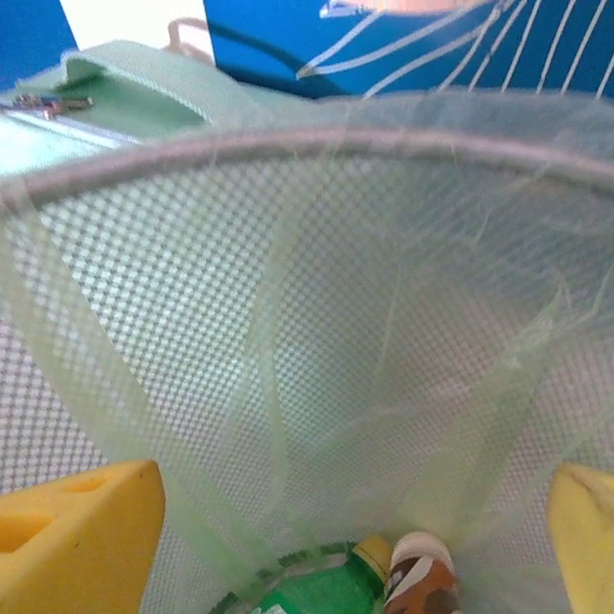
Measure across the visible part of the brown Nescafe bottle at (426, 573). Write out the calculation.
True span ~ 3.0 cm
Opposite edges: (390, 573), (453, 573)
Span in pixels = 453 - 390 = 63 px
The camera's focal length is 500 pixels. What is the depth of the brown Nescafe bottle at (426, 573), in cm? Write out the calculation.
Depth = focal length * true span / span in pixels = 500 * 3.0 / 63 = 23.8 cm
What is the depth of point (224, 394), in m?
0.175
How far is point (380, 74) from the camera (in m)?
0.239
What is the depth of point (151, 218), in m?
0.126
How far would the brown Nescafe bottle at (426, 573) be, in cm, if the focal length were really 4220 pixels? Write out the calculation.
Depth = focal length * true span / span in pixels = 4220 * 3.0 / 63 = 201.0 cm
